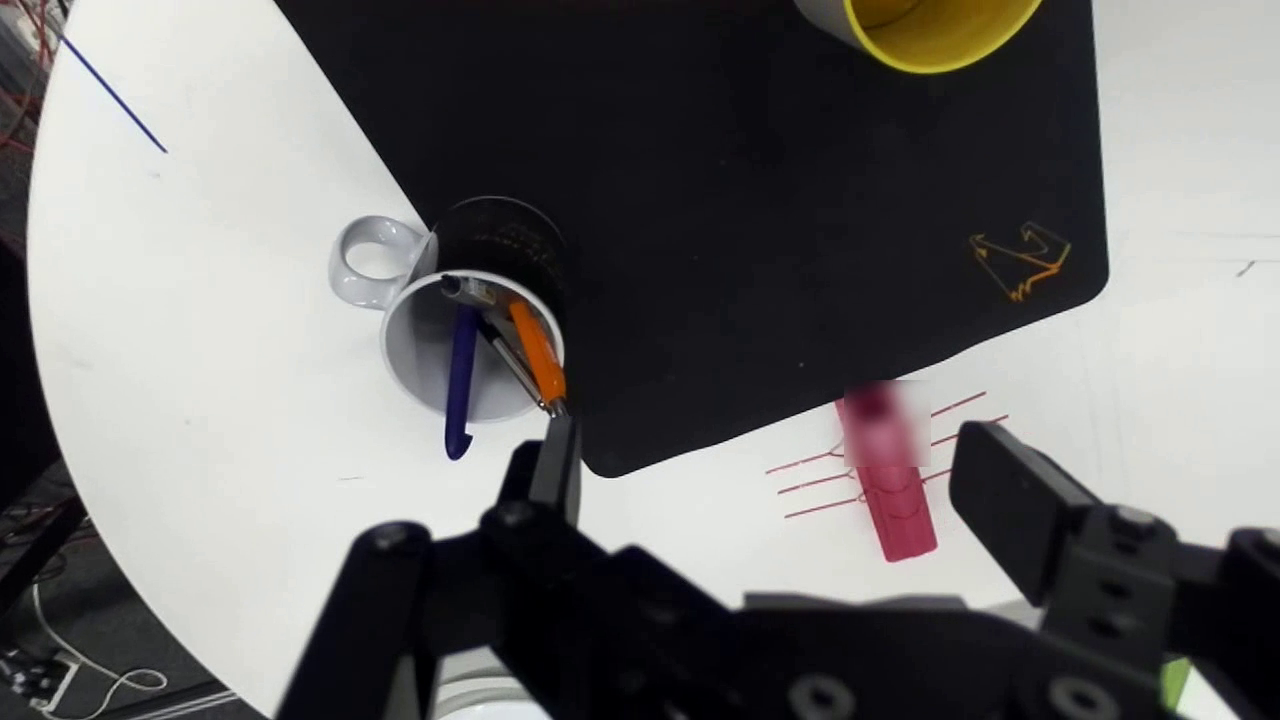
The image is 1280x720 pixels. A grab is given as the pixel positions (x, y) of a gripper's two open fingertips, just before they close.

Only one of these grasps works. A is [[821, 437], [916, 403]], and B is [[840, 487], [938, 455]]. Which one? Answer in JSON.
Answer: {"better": "B", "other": "off_balance"}

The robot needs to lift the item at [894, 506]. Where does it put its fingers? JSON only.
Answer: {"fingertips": [[852, 491], [930, 467]]}

